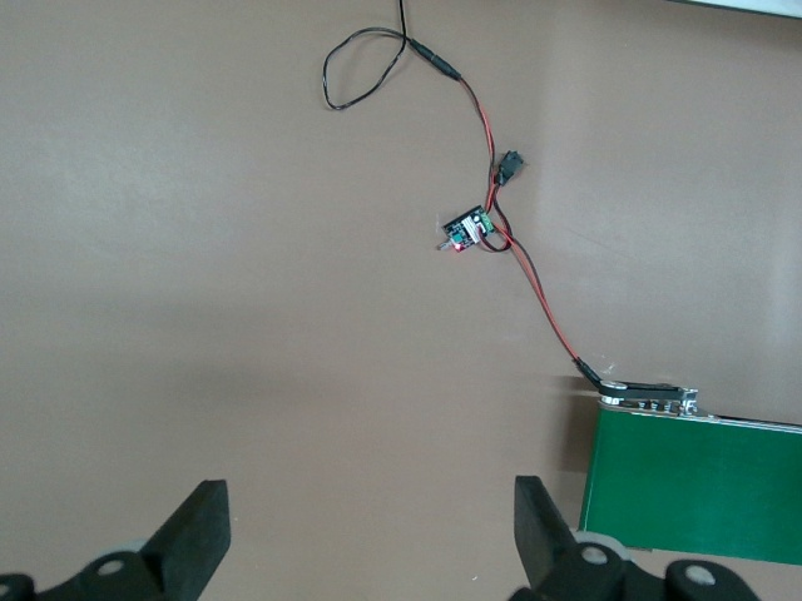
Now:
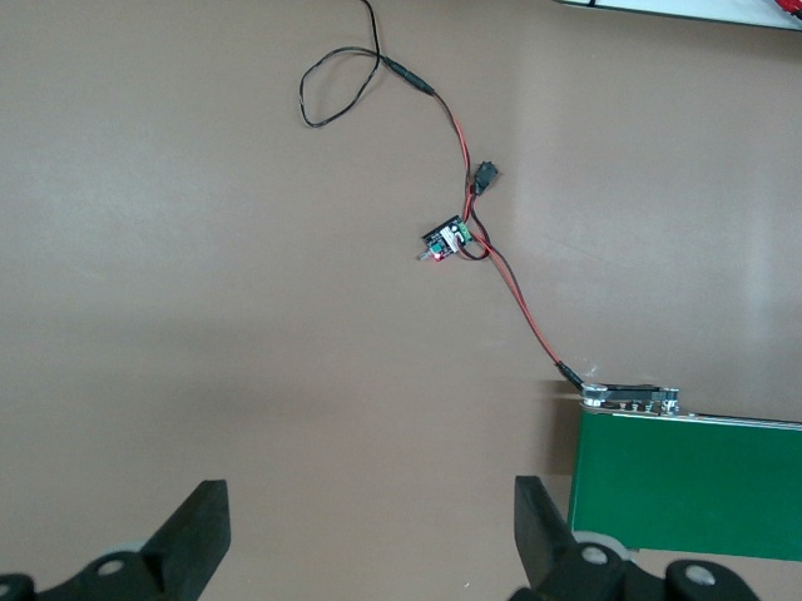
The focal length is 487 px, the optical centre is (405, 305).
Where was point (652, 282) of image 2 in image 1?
[675, 280]
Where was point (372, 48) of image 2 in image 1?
[399, 29]
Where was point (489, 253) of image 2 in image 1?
[510, 245]
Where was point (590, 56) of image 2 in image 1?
[623, 46]
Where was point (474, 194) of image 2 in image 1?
[497, 184]
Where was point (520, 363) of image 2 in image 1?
[538, 358]
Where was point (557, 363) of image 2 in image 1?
[574, 359]
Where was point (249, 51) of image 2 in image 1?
[272, 29]
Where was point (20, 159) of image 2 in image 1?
[34, 133]
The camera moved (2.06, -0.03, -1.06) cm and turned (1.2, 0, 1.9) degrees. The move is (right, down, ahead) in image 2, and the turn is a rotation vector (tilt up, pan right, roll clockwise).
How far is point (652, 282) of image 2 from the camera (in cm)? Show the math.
Same point in image 1: (675, 280)
Lens distortion: small
Corrected for the turn = (675, 280) rotated by (-1.2, 0, -1.9) degrees = (674, 281)
Disparity in x = 674 − 652 = 22 px
Pixels from centre = 674 − 405 = 269 px
Depth = (focal length × move right − pixels from centre × move ahead) ÷ disparity = (487 × 2.06 − 269 × (-1.06)) ÷ 22 = (1003.22 − (-285.14)) ÷ 22 = 1288.36 ÷ 22 = 58.6 cm
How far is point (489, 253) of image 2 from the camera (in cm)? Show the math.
Same point in image 1: (510, 245)
Lens distortion: small
Corrected for the turn = (510, 245) rotated by (-1.2, 0, -1.9) degrees = (508, 252)
Disparity in x = 508 − 489 = 19 px
Pixels from centre = 508 − 405 = 103 px
Depth = (focal length × move right − pixels from centre × move ahead) ÷ disparity = (487 × 2.06 − 103 × (-1.06)) ÷ 19 = (1003.22 − (-109.18)) ÷ 19 = 1112.4 ÷ 19 = 58.5 cm
